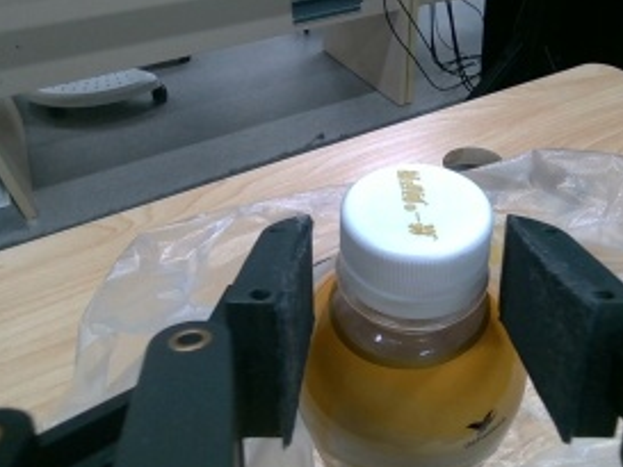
> Tell me how far it is between the bottle at (x=416, y=388) and the point at (x=147, y=169).
around 1.490 m
> How far from the camera would you say the bottle at (x=416, y=388) is?
around 0.085 m
> Give me the depth of the point at (x=67, y=21).
around 1.130 m
> Tell me which of the point at (x=491, y=349) and the point at (x=393, y=26) is more distant from the lens.
the point at (x=393, y=26)
> Distance of the point at (x=583, y=331) from the lens?
around 0.067 m
> Give me the range from the camera to the point at (x=138, y=46).
around 1.220 m
> How far does the point at (x=583, y=331) sit from the point at (x=393, y=26)?
around 1.594 m
> What depth would a depth sensor at the camera report for the point at (x=147, y=169)?
around 1.476 m
